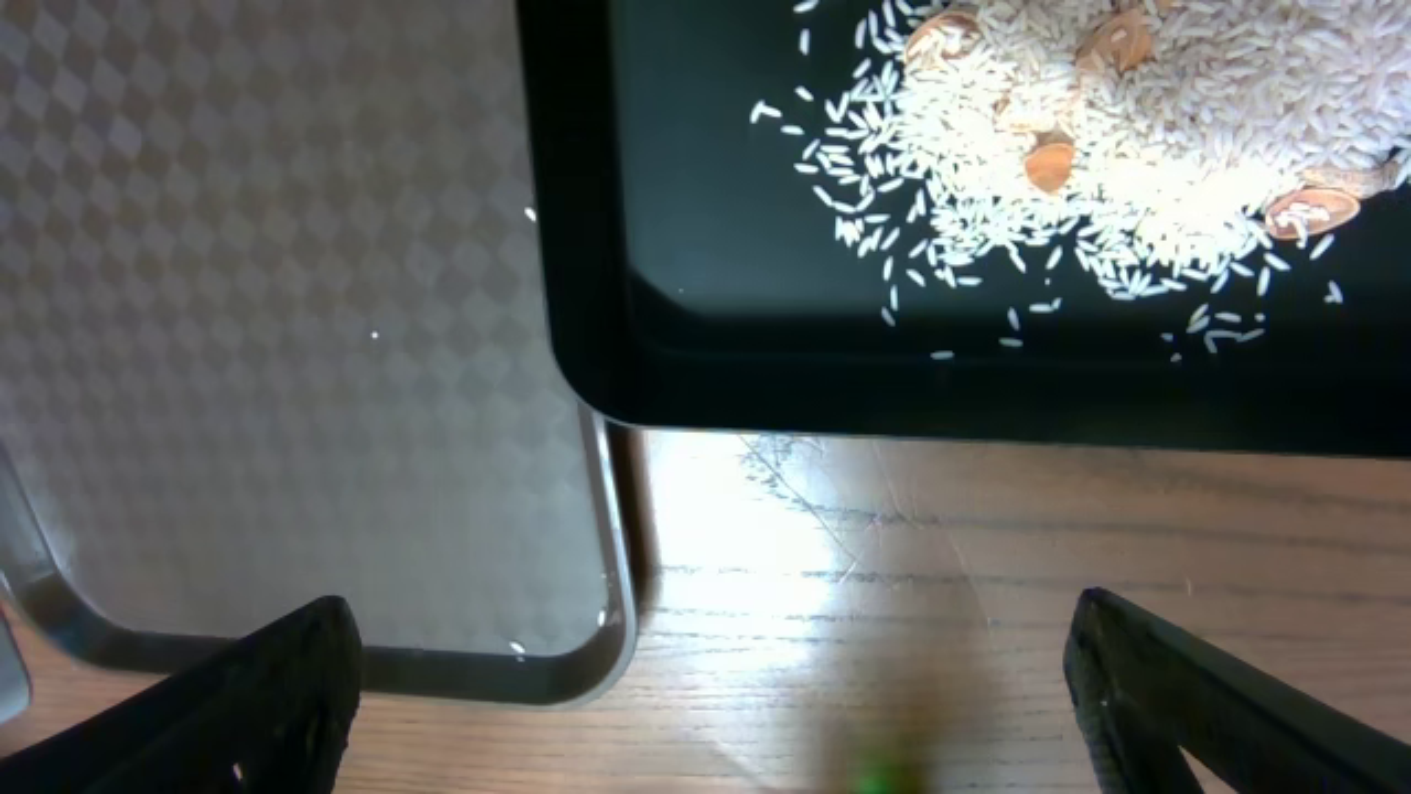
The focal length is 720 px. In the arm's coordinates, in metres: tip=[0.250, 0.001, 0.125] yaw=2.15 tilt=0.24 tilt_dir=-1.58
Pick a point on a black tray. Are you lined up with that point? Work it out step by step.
Black tray: at (717, 327)
Spot straight below the gripper: (784, 396)
Offset right in the picture ≈ -0.023 m
Offset up in the picture ≈ 0.015 m
Picture right, in the arm's axes = (cos(yaw), sin(yaw)) = (cos(2.15), sin(2.15)) = (-0.547, 0.837)
Picture up, in the arm's axes = (-sin(yaw), cos(yaw)) = (-0.837, -0.547)
Move = offset right * picture right + offset up * picture up = -0.023 * (-0.547, 0.837) + 0.015 * (-0.837, -0.547) = (0.000, -0.027) m
Goal = tip + move = (0.250, 0.001) + (0.000, -0.027) = (0.250, -0.026) m
Length of the move = sqrt(0.000^2 + (-0.027)^2) = 0.027 m
Lined up (within 0.02 m)? 0.027 >= 0.02, so no
